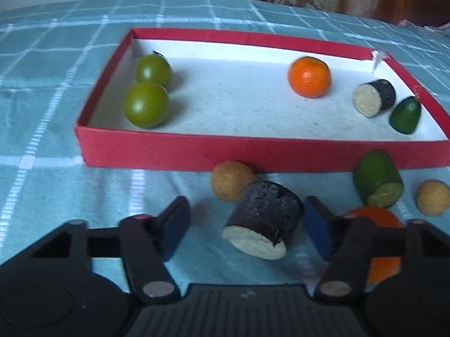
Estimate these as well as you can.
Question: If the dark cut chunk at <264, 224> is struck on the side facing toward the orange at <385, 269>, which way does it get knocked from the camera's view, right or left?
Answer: Left

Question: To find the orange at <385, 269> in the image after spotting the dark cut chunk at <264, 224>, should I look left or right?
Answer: Right

